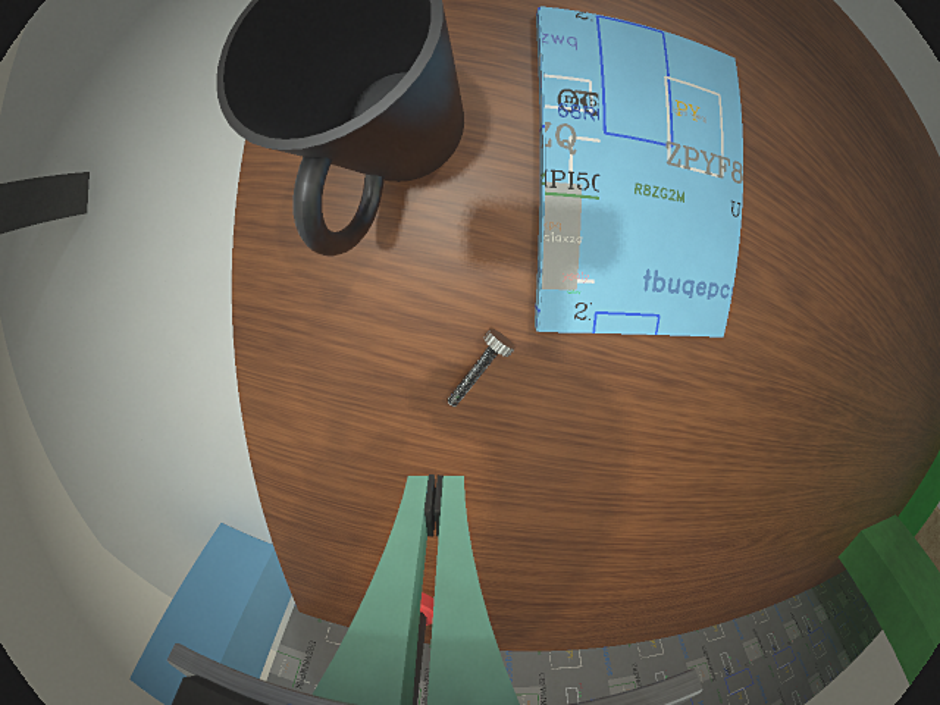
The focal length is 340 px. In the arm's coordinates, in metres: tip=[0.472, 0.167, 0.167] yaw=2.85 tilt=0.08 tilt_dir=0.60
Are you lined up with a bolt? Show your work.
Bolt: pixel (495, 347)
Where the gripper would land: (458, 351)
Error right in the picture ≈ 0.022 m
Error up in the picture ≈ 0.010 m
Picture right, in the arm's axes = (cos(yaw), sin(yaw)) = (cos(2.85), sin(2.85)) = (-0.958, 0.287)
Picture up, in the arm's axes = (-sin(yaw), cos(yaw)) = (-0.287, -0.958)
Move = error right × picture right + error up × picture up = 0.022 × (-0.958, 0.287) + 0.010 × (-0.287, -0.958) = (-0.024, -0.003) m
Target = tip + move = (0.472, 0.167) + (-0.024, -0.003) = (0.448, 0.164) m
Length of the move = √((-0.024)² + (-0.003)²) = 0.024 m
Lined up (within 0.02 m)? 0.024 ≥ 0.02, so no
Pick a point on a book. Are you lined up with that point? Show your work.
Book: pixel (635, 179)
Where the gripper would land: (458, 351)
Error right in the picture ≈ 0.099 m
Error up in the picture ≈ 0.108 m
Picture right, in the arm's axes = (cos(yaw), sin(yaw)) = (cos(2.85), sin(2.85)) = (-0.958, 0.287)
Picture up, in the arm's axes = (-sin(yaw), cos(yaw)) = (-0.287, -0.958)
Move = error right × picture right + error up × picture up = 0.099 × (-0.958, 0.287) + 0.108 × (-0.287, -0.958) = (-0.126, -0.075) m
Target = tip + move = (0.472, 0.167) + (-0.126, -0.075) = (0.346, 0.092) m
Length of the move = √((-0.126)² + (-0.075)²) = 0.147 m
Lined up (within 0.02 m)? 0.147 ≥ 0.02, so no
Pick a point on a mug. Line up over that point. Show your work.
Mug: pixel (332, 84)
Where the gripper would land: (458, 351)
Error right in the picture ≈ -0.058 m
Error up in the picture ≈ 0.156 m
Picture right, in the arm's axes = (cos(yaw), sin(yaw)) = (cos(2.85), sin(2.85)) = (-0.958, 0.287)
Picture up, in the arm's axes = (-sin(yaw), cos(yaw)) = (-0.287, -0.958)
Move = error right × picture right + error up × picture up = -0.058 × (-0.958, 0.287) + 0.156 × (-0.287, -0.958) = (0.011, -0.166) m
Target = tip + move = (0.472, 0.167) + (0.011, -0.166) = (0.483, 0.001) m
Length of the move = √(0.011² + (-0.166)²) = 0.166 m
Lined up to begin with (within 0.02 m)? 0.166 ≥ 0.02, so no
